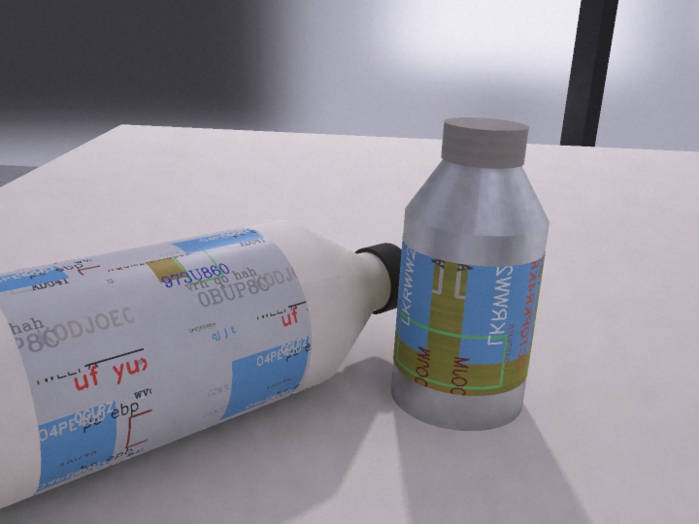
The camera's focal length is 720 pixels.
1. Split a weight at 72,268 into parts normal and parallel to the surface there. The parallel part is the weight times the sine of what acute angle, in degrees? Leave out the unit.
1
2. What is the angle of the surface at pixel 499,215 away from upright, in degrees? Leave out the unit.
32
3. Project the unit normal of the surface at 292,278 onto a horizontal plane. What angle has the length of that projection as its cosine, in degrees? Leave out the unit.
43
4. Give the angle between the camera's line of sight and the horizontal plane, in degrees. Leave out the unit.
19
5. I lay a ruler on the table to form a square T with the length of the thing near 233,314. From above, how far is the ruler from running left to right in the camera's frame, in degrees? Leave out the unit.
47
